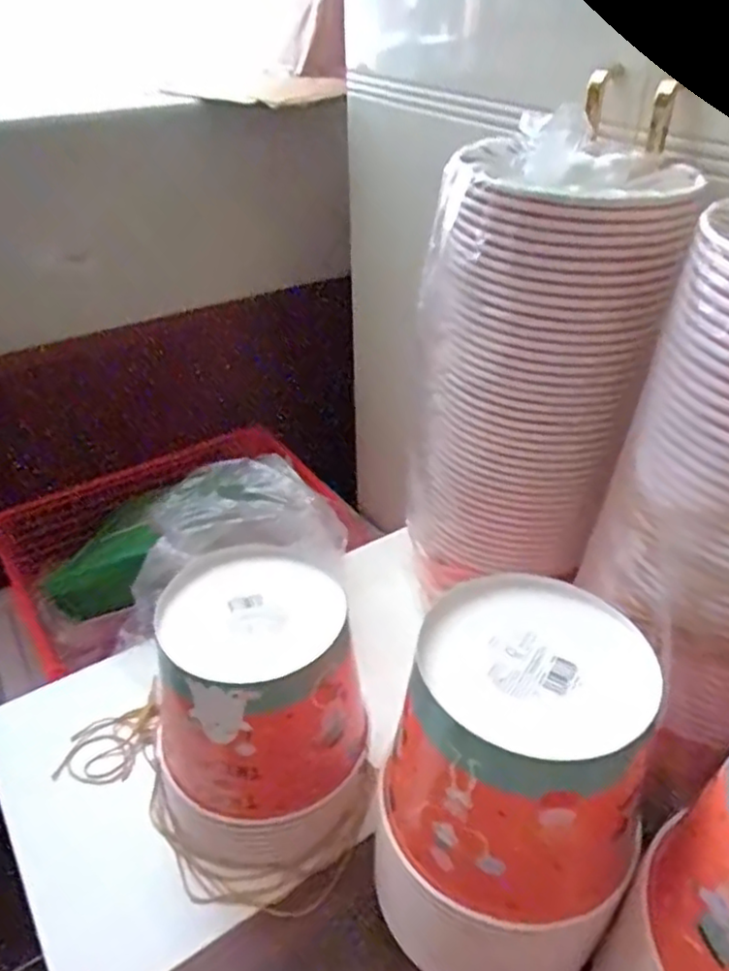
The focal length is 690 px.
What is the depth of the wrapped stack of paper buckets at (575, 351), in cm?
56.5
